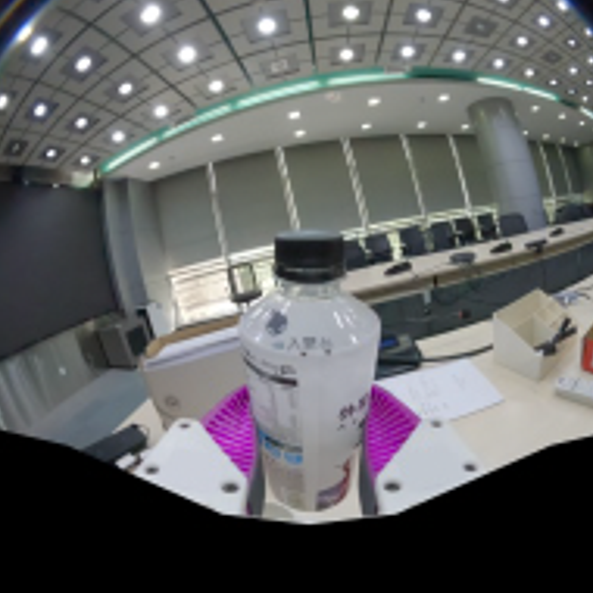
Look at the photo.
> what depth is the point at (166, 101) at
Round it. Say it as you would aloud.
Two hundred fifteen centimetres
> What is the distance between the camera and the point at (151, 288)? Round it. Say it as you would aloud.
Four hundred twenty-three centimetres
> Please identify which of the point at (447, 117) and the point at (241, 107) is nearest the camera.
The point at (241, 107)
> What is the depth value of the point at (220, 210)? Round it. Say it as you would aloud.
Four hundred ninety-two centimetres
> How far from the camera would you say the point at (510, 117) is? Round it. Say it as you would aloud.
Two hundred fifty-four centimetres
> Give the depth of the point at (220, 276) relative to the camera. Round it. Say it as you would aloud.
Five hundred six centimetres
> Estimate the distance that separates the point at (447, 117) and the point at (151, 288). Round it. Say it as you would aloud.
Six hundred thirty-two centimetres
